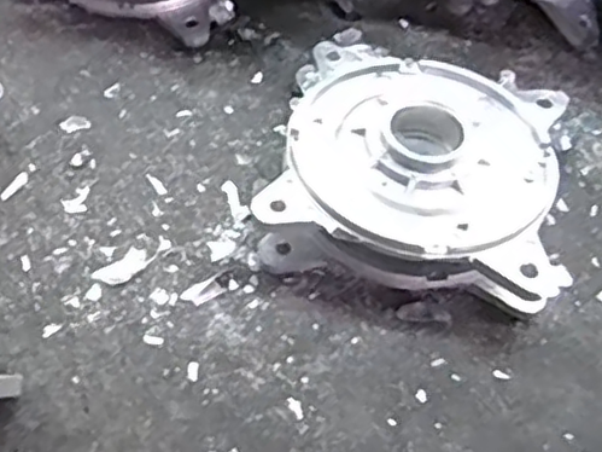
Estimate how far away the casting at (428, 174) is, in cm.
43.0
